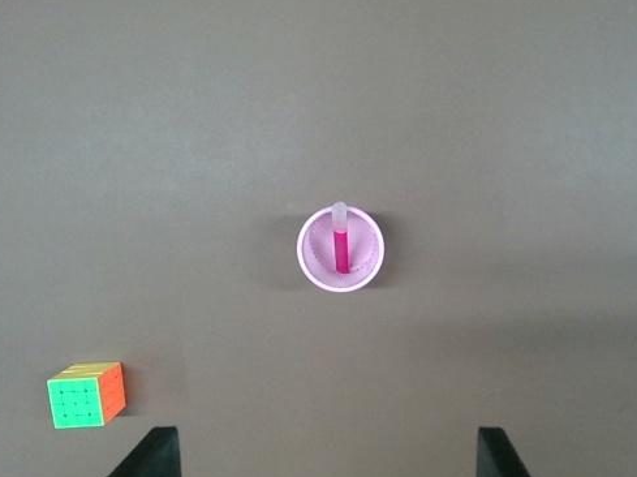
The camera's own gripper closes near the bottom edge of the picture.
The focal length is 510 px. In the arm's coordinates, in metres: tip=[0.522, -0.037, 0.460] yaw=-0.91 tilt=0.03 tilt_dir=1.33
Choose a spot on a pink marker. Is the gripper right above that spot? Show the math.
Pink marker: pixel (340, 211)
Going straight down, the gripper lands at: (360, 295)
Error right in the image ≈ -0.014 m
Error up in the image ≈ 0.097 m
Image right, in the arm's axes = (cos(yaw), sin(yaw)) = (cos(-0.91), sin(-0.91)) = (0.614, -0.790)
Image up, in the arm's axes = (-sin(yaw), cos(yaw)) = (0.790, 0.614)
Move = error right × image right + error up × image up = -0.014 × (0.614, -0.790) + 0.097 × (0.790, 0.614) = (0.068, 0.071) m
Goal = tip + move = (0.522, -0.037) + (0.068, 0.071) = (0.590, 0.034) m
Length of the move = √(0.068² + 0.071²) = 0.098 m
Lined up (within 0.02 m)? 0.098 ≥ 0.02, so no
